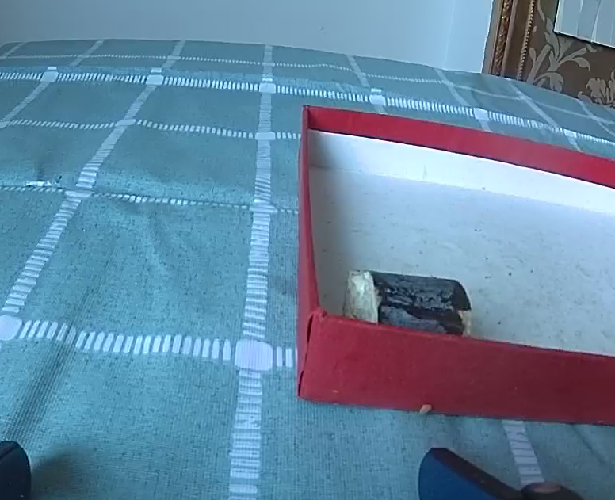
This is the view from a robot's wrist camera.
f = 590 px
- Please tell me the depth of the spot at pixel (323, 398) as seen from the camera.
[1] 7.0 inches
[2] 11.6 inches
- [1] 7.0 inches
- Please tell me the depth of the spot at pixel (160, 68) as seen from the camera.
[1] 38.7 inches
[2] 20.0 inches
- [2] 20.0 inches
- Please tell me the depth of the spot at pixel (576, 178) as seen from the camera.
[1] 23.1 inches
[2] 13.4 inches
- [2] 13.4 inches
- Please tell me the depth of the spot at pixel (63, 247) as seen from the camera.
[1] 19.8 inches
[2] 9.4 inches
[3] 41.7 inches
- [2] 9.4 inches
